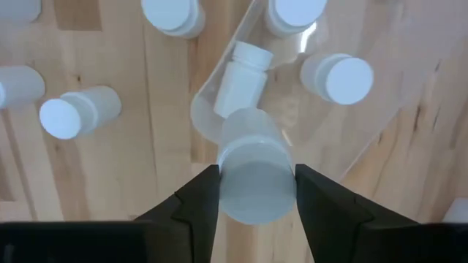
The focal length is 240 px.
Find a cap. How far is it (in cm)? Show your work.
Position in the image: (59, 114)
Opposite edges: (42, 106), (79, 131)
Size in the image = √((79 − 42)² + (131 − 106)²) = 45 px
Actual size ≈ 3.5 cm
Distance from the camera = focal length × actual size / size in the image = 240 × 3.5 / 45 = 18.7 cm
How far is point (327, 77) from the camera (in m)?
0.178
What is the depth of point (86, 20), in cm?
23.9
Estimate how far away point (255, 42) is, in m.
0.241
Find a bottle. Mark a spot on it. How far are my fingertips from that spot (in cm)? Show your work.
Where the fingertips would meet: pixel (258, 173), depth ≈ 10.9 cm
Bottle: pixel (244, 77), depth ≈ 21.1 cm
Ahead = object depth − fingertip depth = 21.1 − 10.9 = 10.2 cm
Right of the fingertips ≈ -0.2 cm
Down from the fingertips ≈ -6.8 cm
Straight-line distance = √(ahead² + right² + down²) = √(10.2² + (-0.2)² + (-6.8)²) = 12.3 cm
